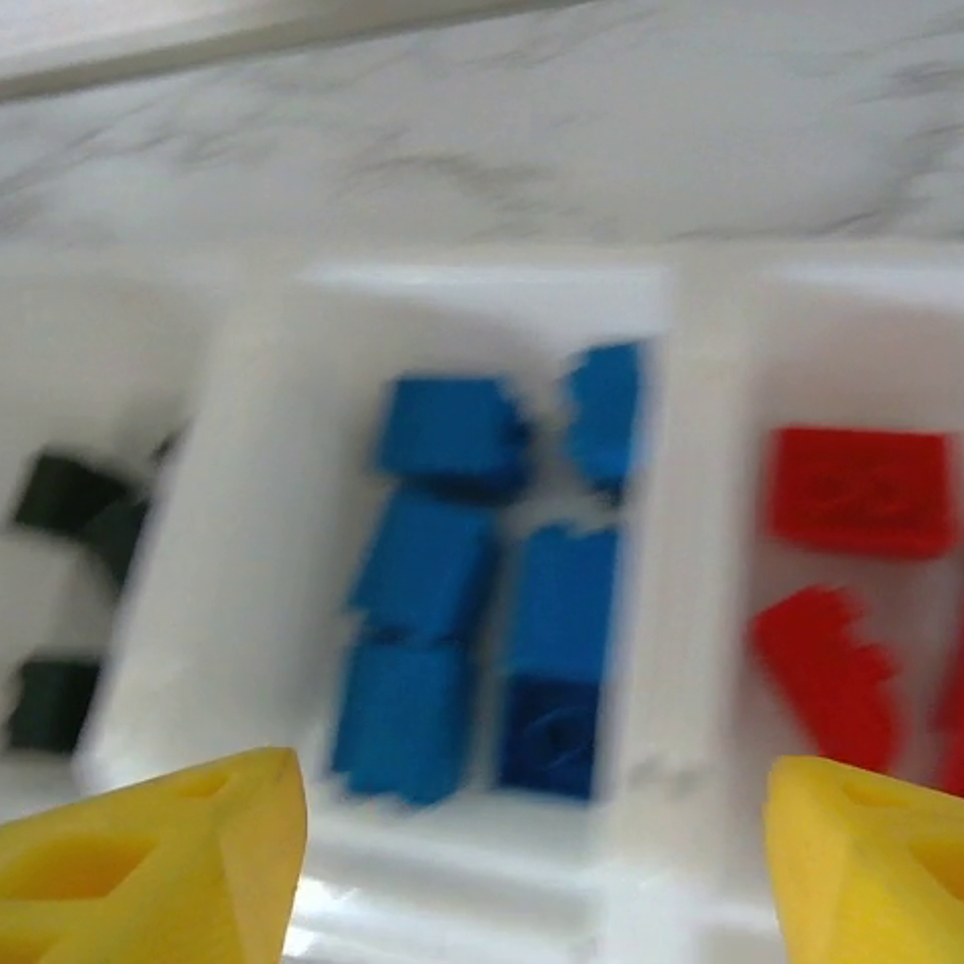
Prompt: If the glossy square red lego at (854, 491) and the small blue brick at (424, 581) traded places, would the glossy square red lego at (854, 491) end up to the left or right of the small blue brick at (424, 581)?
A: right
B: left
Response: B

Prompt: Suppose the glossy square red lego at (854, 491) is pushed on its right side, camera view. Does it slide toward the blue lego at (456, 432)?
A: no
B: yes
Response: B

